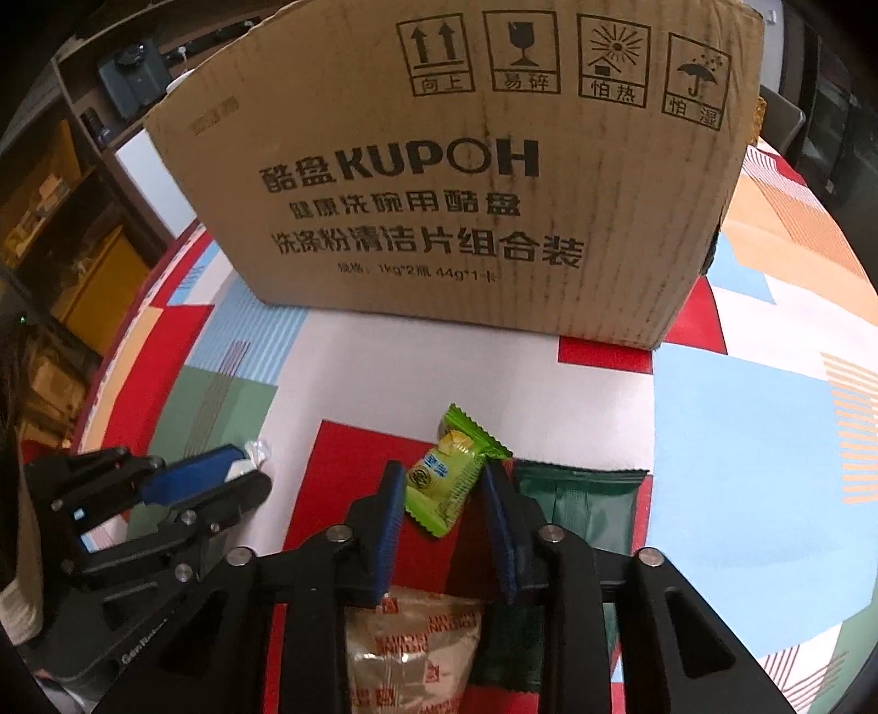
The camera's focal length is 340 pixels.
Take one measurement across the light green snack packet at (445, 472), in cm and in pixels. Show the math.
Physical size ≈ 4.3 cm
Edge pixels: (411, 515), (482, 429)
Size in the image = √((482 - 411)² + (515 - 429)²) = 112 px
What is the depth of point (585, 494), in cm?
11.1
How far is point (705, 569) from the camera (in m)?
0.091
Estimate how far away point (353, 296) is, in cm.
16.4
